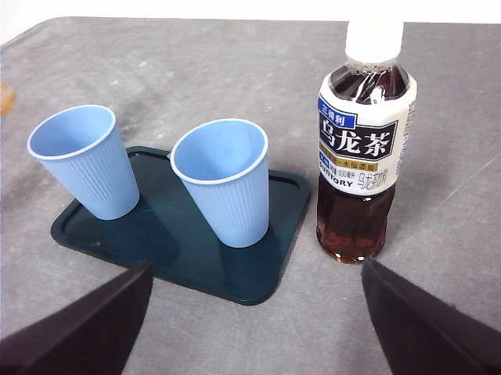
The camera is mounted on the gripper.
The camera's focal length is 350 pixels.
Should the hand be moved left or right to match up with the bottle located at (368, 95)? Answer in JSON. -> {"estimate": "right"}
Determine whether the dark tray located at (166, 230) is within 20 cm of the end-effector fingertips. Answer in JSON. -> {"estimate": false}
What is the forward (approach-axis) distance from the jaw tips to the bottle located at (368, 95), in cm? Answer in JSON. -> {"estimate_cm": 11}
